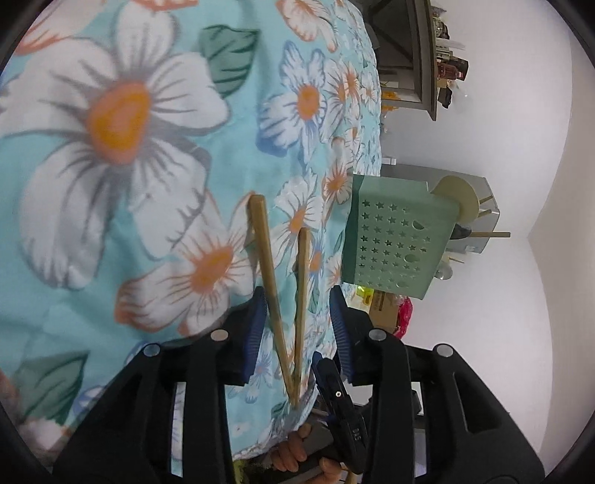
### Kindly provide the distance between the surface at <432, 149> and the surface at <327, 134>. Use millimetres. Answer in JSON.
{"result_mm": 2424}

### The surface at <429, 131> to the surface at <265, 99>, how far in millimetres? Answer in JSON.
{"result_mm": 2420}

### How far back from the lens is the surface at <327, 134> in millimetres? Answer in JSON.
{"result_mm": 139}

### From the camera, how far is the surface at <432, 149> in millimetres? Answer in JSON.
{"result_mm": 1955}

### Judge whether the surface at <258, 99> lies more than 150 millimeters away from the camera. Answer in JSON.
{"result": false}

### What's the length of the vector from the surface at <465, 356> to the surface at <258, 99> in millimetres? Answer in JSON.
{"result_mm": 2212}

### Depth estimate for the surface at <265, 99>, please. Use millimetres. Answer in JSON.
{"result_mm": 72}

